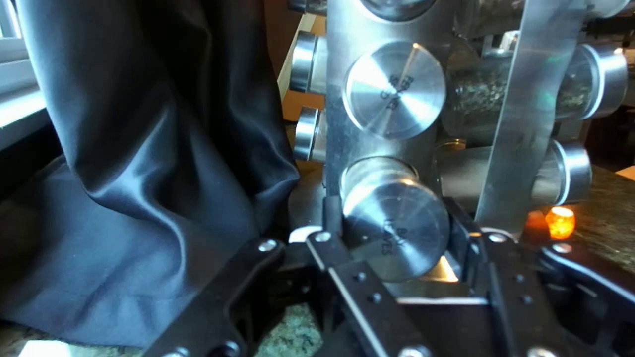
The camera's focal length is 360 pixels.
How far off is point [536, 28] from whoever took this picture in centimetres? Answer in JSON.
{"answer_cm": 19.5}
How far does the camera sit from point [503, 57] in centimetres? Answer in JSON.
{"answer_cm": 21.6}
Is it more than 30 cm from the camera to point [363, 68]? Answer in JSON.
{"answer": false}
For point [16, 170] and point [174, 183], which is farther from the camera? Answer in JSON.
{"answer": "point [16, 170]"}
